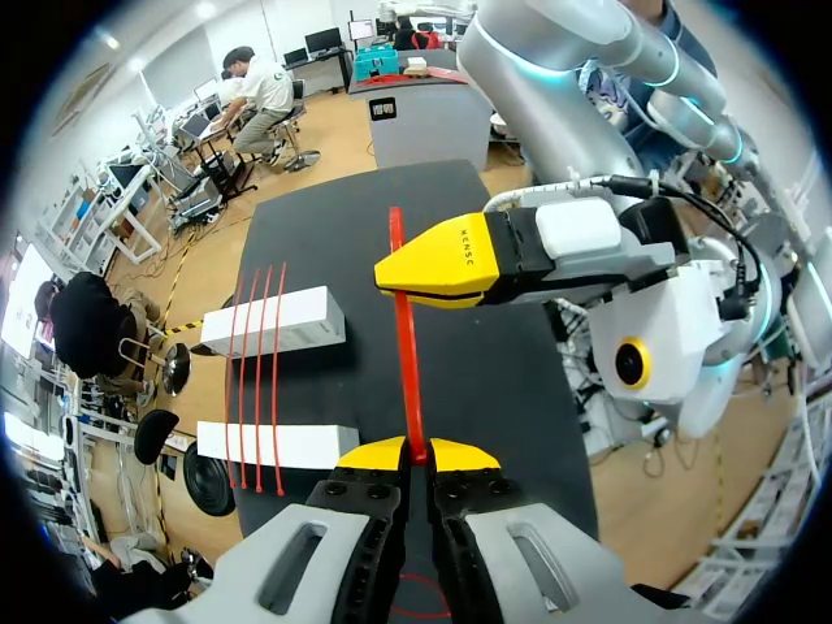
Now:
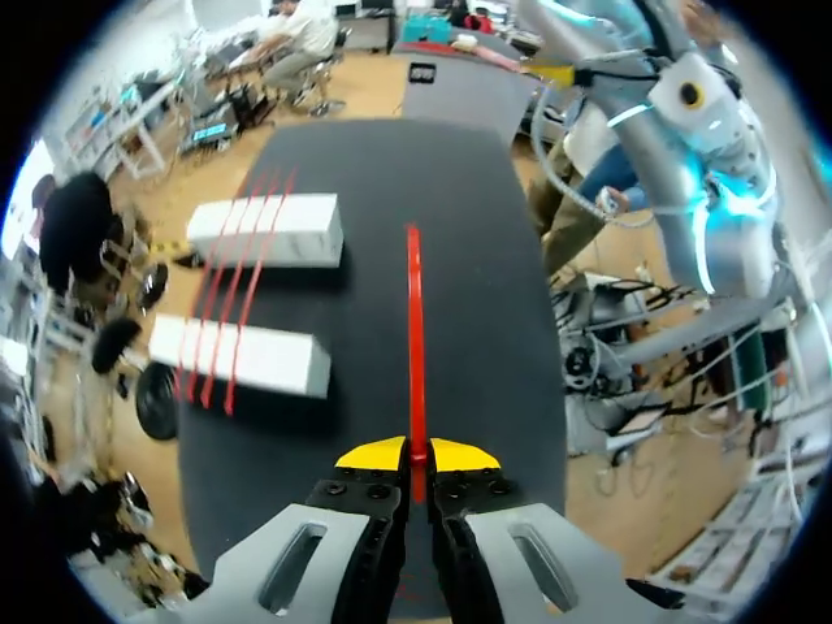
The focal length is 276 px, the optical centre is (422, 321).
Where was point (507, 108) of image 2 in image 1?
[470, 124]
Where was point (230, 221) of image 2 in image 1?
[238, 325]
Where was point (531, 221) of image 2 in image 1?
hidden
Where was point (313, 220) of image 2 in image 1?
[312, 312]
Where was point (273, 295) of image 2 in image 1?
[295, 382]
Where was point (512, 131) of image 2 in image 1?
[483, 148]
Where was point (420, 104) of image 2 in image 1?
[388, 142]
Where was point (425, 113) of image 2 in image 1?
[397, 149]
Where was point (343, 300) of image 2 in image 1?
[359, 373]
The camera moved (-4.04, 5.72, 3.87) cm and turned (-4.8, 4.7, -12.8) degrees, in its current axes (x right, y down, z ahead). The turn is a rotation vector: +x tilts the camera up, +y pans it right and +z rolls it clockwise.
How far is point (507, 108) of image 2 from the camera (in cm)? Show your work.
Match in image 1: (470, 124)
Lens distortion: too large to triangulate
Depth ~ 131.8 cm
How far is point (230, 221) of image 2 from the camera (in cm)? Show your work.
Match in image 1: (238, 325)
Lens distortion: too large to triangulate
Depth ~ 34.1 cm
